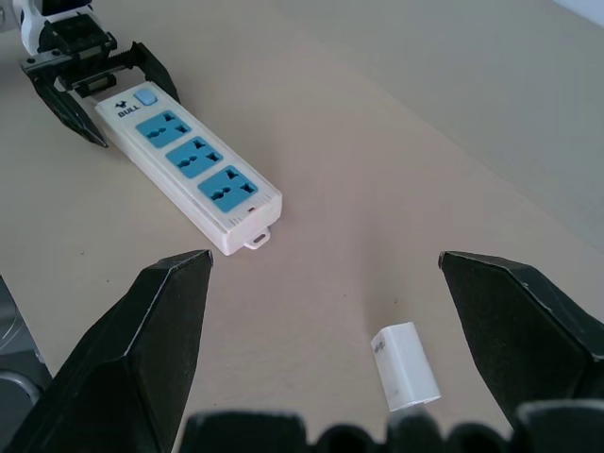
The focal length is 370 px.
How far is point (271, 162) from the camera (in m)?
0.319
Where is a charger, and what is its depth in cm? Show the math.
Pixel: (405, 365)
Endpoints: (392, 326), (416, 405)
Span in pixels = sqrt((416 - 392)^2 + (405 - 326)^2) = 83 px
Real span: about 4.3 cm
Distance from the camera = focal length * real span / span in pixels = 370 * 4.3 / 83 = 19.2 cm
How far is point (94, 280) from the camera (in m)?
0.247
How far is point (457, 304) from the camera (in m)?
0.096
